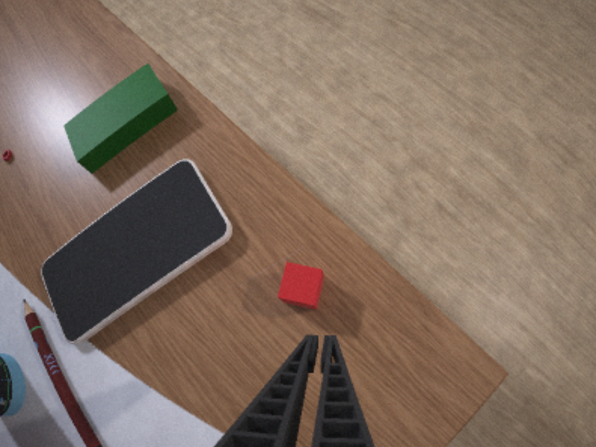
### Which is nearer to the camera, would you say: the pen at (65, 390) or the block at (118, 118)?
the pen

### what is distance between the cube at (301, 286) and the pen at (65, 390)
approx. 18.2 cm

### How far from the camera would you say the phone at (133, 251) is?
approx. 26.1 cm

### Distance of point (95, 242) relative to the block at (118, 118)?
approx. 9.4 cm

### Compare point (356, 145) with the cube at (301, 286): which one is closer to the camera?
the cube at (301, 286)

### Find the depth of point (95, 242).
approx. 26.7 cm

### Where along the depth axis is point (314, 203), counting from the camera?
approx. 26.8 cm

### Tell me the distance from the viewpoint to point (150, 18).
approx. 153.2 cm

